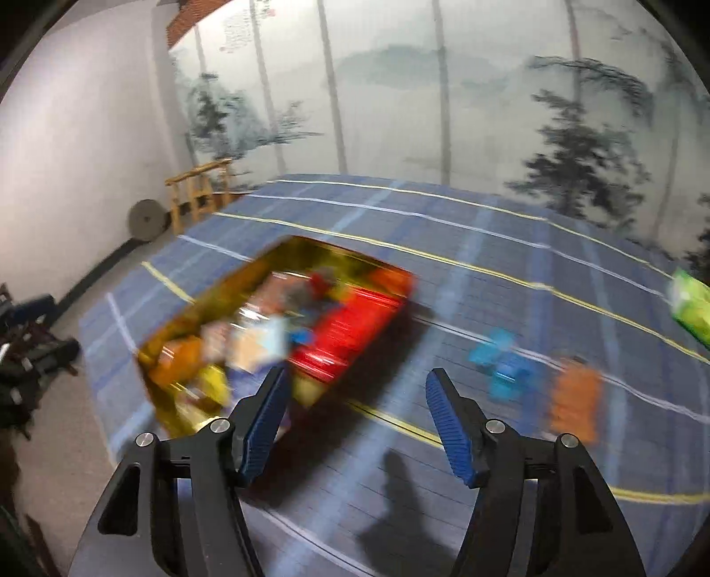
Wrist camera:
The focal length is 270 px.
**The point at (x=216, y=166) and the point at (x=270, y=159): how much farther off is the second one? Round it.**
~0.30 m

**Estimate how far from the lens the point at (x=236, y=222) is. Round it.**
~0.52 m

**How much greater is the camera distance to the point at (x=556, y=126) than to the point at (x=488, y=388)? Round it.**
~0.40 m

